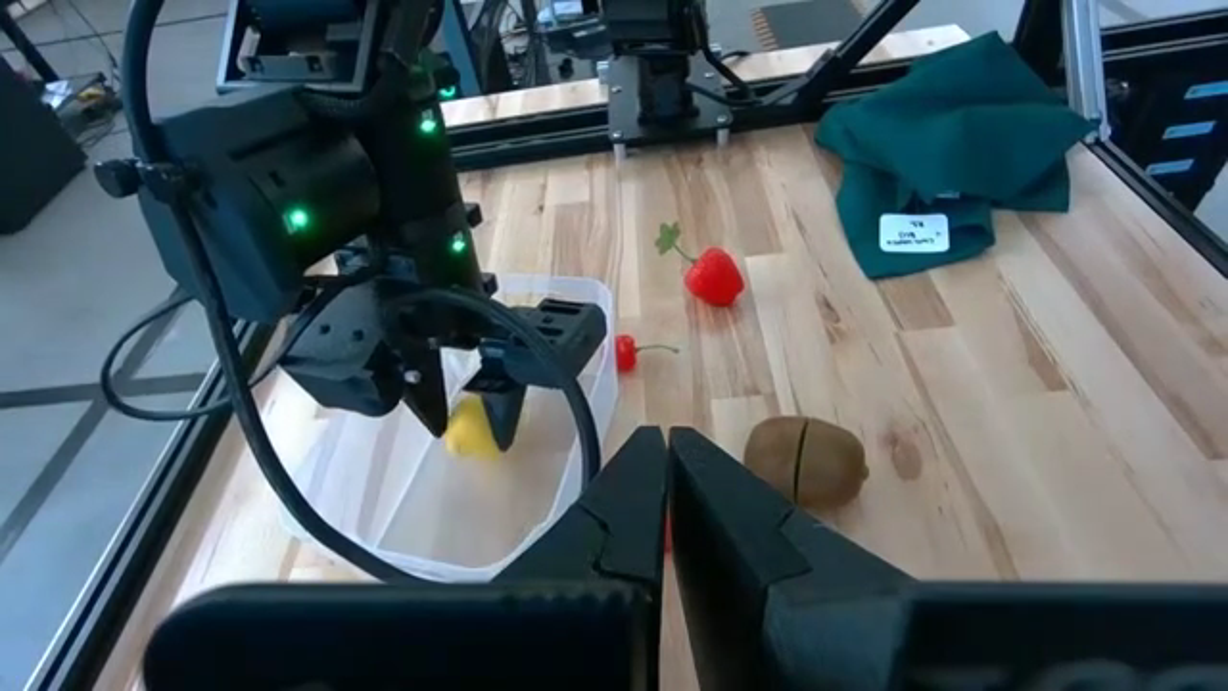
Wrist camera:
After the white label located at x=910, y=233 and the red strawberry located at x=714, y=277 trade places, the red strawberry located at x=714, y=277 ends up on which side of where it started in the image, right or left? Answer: Right
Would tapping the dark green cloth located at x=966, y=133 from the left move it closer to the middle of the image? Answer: No
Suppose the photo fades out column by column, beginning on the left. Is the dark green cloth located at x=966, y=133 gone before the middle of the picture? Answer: No
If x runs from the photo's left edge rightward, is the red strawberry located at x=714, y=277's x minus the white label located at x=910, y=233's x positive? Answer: No
